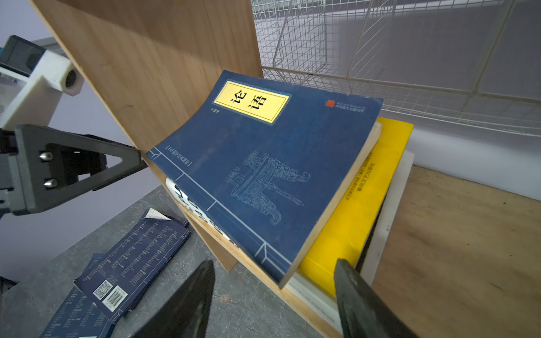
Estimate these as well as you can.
If both were the same real size, which would look smaller in the photo: the yellow book near column 341, row 241 or the yellow label near column 256, row 102?
The yellow label
Someone faces the lens and wants the yellow label near column 256, row 102. Starting from the yellow book near column 341, row 241, which way should they reach, their left or right?
Right
If this shot were printed on clear film and looked at from the back, would the yellow book near column 341, row 241 appear on the left or right of the yellow label near column 256, row 102?
Left
